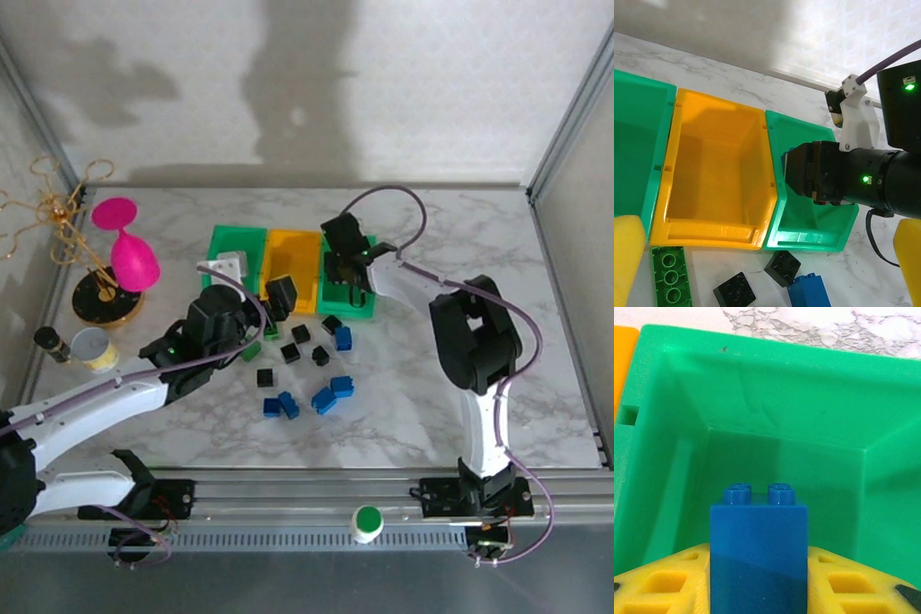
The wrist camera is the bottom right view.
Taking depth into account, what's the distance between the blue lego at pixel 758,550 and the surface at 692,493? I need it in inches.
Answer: 3.0in
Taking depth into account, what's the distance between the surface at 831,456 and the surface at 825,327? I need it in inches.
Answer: 3.7in
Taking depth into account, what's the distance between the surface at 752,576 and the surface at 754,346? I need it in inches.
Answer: 3.0in
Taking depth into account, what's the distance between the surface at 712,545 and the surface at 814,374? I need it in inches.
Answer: 2.6in
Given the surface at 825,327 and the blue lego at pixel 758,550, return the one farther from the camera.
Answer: the surface at 825,327
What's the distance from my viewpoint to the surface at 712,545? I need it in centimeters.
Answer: 7.8cm
